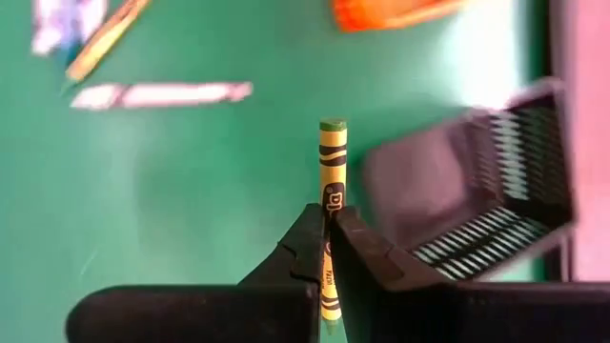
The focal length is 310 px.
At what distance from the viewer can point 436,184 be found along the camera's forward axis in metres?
0.249

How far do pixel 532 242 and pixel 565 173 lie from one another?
0.056m

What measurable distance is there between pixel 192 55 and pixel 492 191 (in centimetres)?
26.0

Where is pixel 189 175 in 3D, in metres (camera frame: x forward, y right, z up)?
(0.194, -0.072, -0.004)

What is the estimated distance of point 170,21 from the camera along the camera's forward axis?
182 millimetres

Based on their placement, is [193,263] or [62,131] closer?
[62,131]

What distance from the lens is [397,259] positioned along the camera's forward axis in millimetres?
68

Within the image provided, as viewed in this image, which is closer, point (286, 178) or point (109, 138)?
point (109, 138)

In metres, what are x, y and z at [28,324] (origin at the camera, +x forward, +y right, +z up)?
(0.176, -0.157, -0.089)

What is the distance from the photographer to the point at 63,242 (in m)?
0.177

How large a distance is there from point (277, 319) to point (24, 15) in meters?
0.215

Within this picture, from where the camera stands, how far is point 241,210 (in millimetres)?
207

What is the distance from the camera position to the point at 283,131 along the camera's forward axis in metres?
0.210

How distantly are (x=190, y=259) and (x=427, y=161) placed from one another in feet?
0.619

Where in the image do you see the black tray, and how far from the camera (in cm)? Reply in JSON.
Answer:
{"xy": [496, 181], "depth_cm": 26.5}

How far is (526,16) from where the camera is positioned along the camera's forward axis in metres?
0.263

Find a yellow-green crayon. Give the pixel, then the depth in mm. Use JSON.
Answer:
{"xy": [332, 167], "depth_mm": 95}

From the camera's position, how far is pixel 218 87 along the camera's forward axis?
7.66 inches
